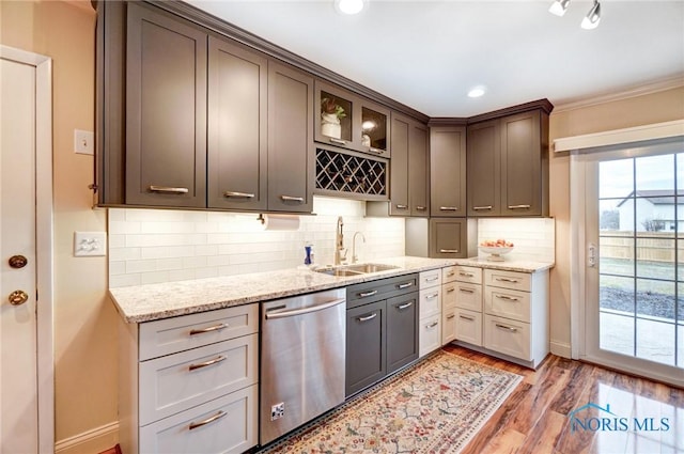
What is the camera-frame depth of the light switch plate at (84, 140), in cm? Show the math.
Edges: (83, 130), (83, 154)
True size across the view ~ 13.7 cm
Size in pixels = 154 - 130 = 24 px
Focal length ~ 310 px
Depth = focal length * true size / size in pixels = 310 * 13.7 / 24 = 177.0 cm
